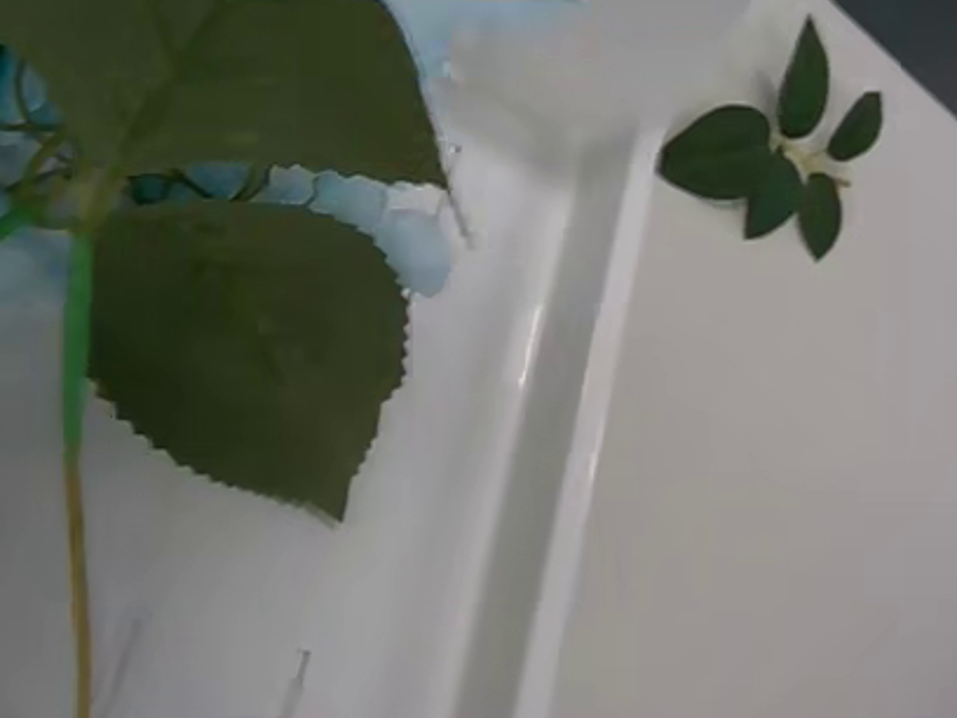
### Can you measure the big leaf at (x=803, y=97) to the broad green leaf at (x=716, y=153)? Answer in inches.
about 2.4 inches

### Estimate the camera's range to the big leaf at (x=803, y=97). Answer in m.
about 0.464 meters

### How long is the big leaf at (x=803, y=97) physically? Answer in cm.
about 5.7 centimeters

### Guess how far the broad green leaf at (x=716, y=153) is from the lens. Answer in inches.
about 17.4 inches

